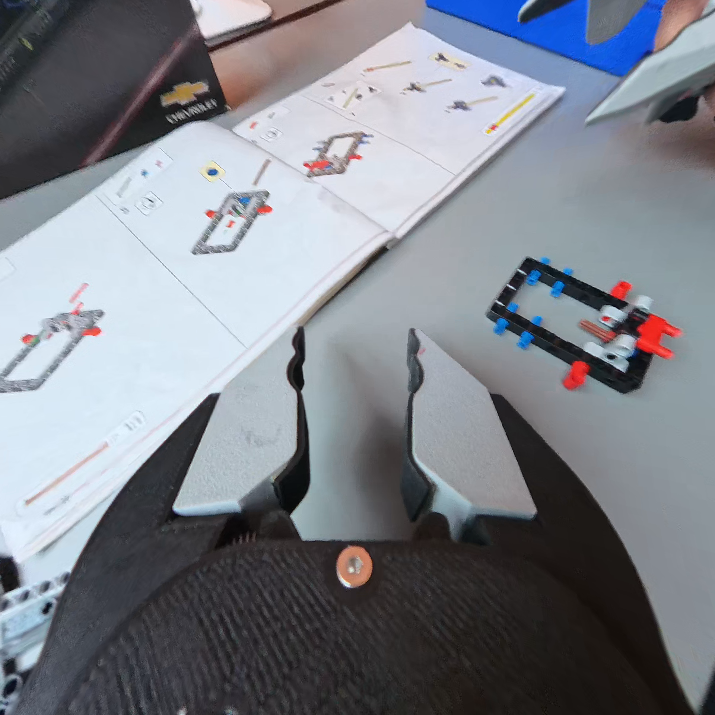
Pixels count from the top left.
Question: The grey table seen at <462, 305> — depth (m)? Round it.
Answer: That's 0.20 meters.

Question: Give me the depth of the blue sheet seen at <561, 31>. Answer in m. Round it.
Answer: Somewhere near 0.32 meters.

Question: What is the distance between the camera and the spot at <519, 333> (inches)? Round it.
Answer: Around 7 inches.

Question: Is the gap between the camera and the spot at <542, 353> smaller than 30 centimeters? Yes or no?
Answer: yes

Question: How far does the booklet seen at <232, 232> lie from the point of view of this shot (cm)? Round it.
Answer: The booklet seen at <232, 232> sits about 22 centimeters away.

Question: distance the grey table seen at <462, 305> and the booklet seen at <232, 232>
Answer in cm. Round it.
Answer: Close to 17 centimeters.

